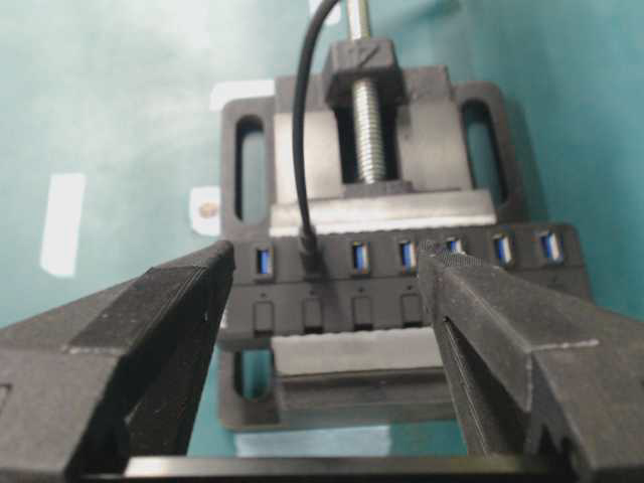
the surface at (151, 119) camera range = 382 millimetres
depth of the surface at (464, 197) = 294 millimetres
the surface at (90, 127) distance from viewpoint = 380 millimetres
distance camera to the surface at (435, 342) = 267 millimetres
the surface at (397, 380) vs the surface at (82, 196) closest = the surface at (397, 380)
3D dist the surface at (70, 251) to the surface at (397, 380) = 190 millimetres
